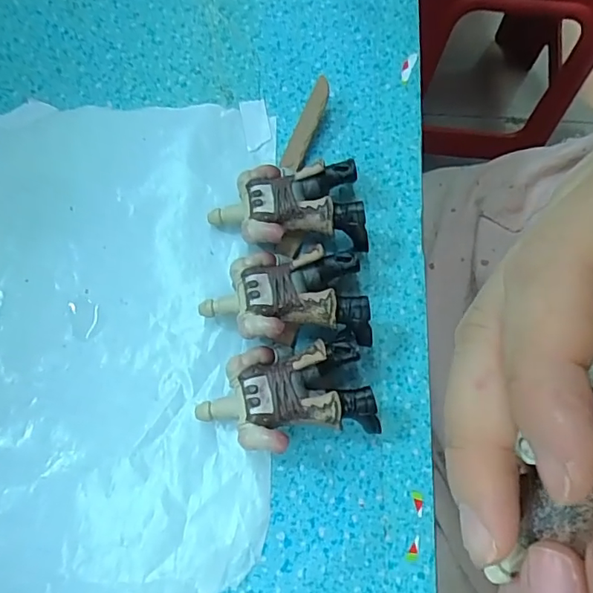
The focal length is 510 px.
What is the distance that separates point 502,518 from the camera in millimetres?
105

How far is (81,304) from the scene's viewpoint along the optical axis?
0.20m

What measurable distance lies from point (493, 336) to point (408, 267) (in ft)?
0.33

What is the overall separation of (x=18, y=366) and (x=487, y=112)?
1133 millimetres

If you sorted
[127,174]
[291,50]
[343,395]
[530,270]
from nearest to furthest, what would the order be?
[530,270] → [343,395] → [127,174] → [291,50]

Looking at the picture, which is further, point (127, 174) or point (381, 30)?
point (381, 30)

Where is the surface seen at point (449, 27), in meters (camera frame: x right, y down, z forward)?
(0.217, -0.383, 0.729)

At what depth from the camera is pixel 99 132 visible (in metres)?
0.22

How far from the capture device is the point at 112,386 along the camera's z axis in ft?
0.61

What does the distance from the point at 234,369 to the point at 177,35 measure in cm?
15.9

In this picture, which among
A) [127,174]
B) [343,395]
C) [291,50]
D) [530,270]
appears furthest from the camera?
[291,50]

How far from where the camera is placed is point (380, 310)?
20.3cm

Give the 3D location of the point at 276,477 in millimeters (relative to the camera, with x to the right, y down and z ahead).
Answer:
(-7, 64, 182)

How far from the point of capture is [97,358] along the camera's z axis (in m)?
0.19

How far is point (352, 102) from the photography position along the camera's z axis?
23.0 cm

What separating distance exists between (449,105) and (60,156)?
40.64 inches

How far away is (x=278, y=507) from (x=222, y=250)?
9.9 centimetres

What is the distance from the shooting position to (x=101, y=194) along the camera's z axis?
20.7cm

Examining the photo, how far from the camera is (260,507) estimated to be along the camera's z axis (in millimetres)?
178

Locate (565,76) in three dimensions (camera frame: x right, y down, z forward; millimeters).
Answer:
(425, -347, 810)

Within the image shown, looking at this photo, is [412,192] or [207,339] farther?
[412,192]

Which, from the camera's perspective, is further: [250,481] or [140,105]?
[140,105]

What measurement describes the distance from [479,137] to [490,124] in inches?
9.75
